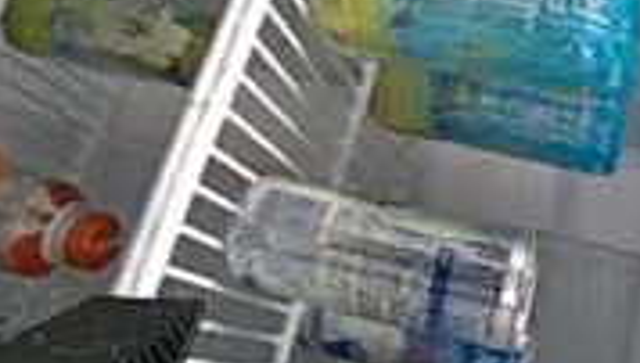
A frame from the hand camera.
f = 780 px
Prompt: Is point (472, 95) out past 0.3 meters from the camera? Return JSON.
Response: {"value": true}

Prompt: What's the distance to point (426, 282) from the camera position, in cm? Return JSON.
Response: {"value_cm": 32.9}

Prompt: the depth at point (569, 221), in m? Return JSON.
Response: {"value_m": 0.599}

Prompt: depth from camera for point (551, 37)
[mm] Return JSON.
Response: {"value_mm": 345}

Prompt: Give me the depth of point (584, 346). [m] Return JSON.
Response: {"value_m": 0.584}

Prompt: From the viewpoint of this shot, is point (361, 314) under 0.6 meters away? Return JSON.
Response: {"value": true}

